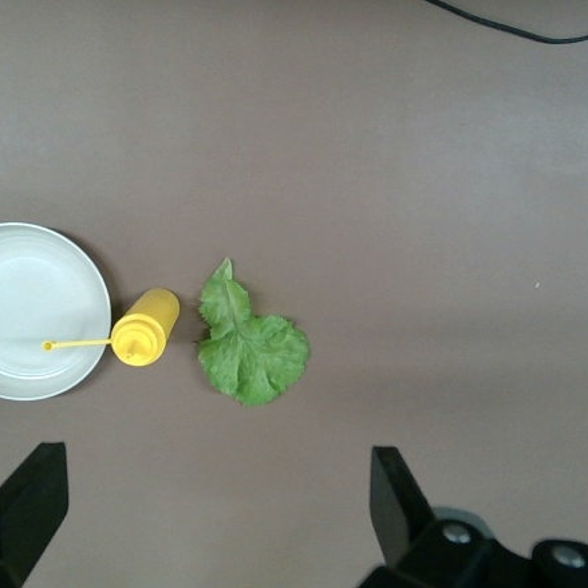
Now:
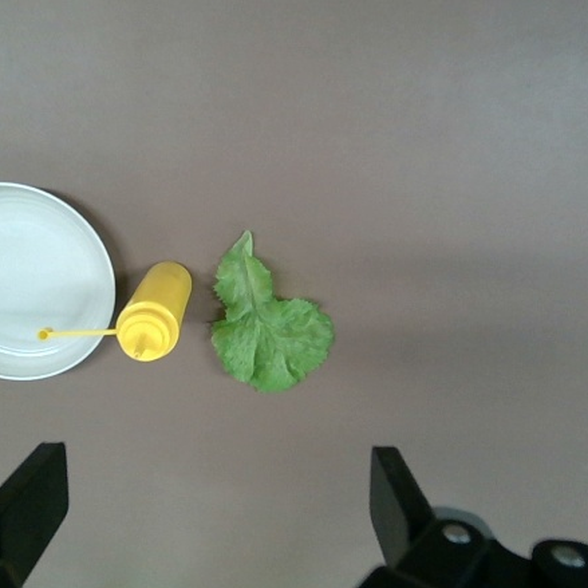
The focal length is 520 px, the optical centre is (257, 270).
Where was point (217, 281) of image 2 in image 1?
[202, 304]
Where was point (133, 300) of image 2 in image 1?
[126, 314]
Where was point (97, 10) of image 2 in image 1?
[93, 76]
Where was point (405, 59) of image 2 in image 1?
[354, 106]
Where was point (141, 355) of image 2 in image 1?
[132, 358]
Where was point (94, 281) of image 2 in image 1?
[92, 308]
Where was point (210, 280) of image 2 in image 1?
[196, 303]
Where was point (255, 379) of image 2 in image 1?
[239, 393]
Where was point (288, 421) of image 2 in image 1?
[272, 433]
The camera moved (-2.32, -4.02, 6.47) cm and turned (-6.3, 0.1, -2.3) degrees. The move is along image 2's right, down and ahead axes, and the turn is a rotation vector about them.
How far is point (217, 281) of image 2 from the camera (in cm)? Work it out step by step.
Same point in image 1: (202, 304)
Lens distortion: small
With the camera's turn undone = (202, 304) rotated by (6.3, -0.1, 2.3) degrees = (201, 245)
Shift in y = 245 - 281 = -36 px
Pixels from centre = 245 - 270 = -25 px
Depth = (focal length * move down - pixels from centre * move ahead) / shift = (520 * (-4.02) - (-25) * 6.47) / (-36) = (-2090.4 - (-161.75)) / (-36) = -1928.65 / (-36) = 53.6 cm
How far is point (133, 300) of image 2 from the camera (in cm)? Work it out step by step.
Same point in image 1: (126, 314)
Lens distortion: small
With the camera's turn undone = (126, 314) rotated by (6.3, -0.1, 2.3) degrees = (125, 251)
Shift in y = 251 - 300 = -49 px
Pixels from centre = 251 - 270 = -19 px
Depth = (focal length * move down - pixels from centre * move ahead) / shift = (520 * (-4.02) - (-19) * 6.47) / (-49) = (-2090.4 - (-122.93)) / (-49) = -1967.47 / (-49) = 40.2 cm
